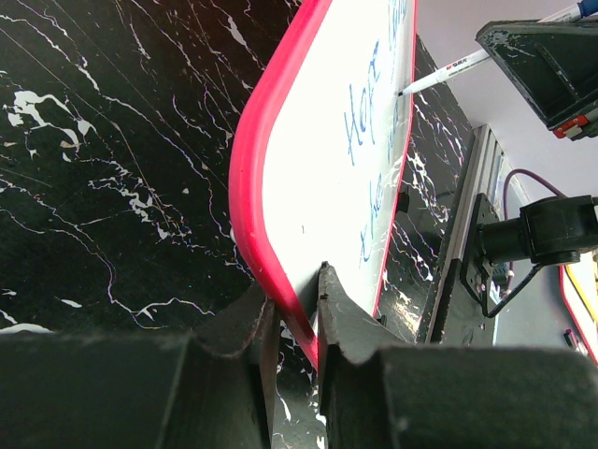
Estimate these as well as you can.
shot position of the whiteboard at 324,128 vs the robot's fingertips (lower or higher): Higher.
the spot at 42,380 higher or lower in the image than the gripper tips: Lower.
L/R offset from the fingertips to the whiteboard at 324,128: Right by 1.0 centimeters.
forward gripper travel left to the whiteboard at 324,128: 2.5 centimeters.
